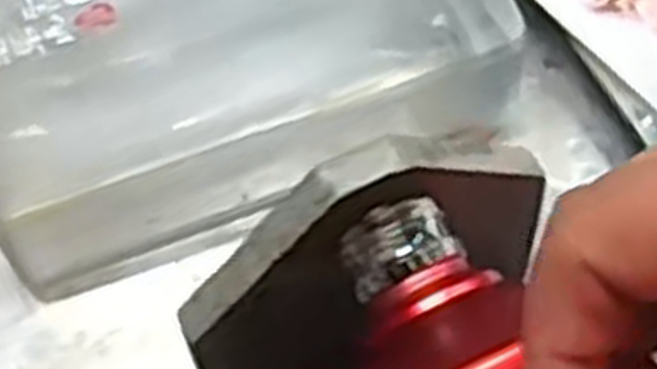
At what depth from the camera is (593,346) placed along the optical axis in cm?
21.3

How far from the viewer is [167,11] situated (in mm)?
409

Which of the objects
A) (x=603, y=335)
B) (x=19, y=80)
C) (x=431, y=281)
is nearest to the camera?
(x=603, y=335)

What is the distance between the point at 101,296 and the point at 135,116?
61 millimetres

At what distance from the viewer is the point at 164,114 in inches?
15.61

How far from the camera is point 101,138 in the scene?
391 mm

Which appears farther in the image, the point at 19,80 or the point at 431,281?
the point at 19,80

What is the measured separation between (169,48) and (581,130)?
14.0cm

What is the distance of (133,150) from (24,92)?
0.038m

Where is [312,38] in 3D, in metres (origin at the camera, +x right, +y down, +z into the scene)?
(-0.005, -0.046, 0.408)

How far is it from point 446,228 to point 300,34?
0.135 m

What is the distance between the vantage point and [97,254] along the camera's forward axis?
400 mm

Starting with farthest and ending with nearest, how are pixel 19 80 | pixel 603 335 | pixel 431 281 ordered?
pixel 19 80 → pixel 431 281 → pixel 603 335

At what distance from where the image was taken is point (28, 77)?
1.297 ft

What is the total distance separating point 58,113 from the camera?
15.45 inches

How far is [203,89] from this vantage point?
40.1 centimetres

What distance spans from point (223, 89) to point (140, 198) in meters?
0.043

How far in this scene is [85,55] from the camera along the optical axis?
0.400 m

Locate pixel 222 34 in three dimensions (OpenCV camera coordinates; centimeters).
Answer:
(-3.4, -4.7, 40.7)

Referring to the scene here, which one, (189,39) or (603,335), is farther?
(189,39)

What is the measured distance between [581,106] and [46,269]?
0.184 m

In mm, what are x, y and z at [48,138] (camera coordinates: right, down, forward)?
(-84, -14, 389)
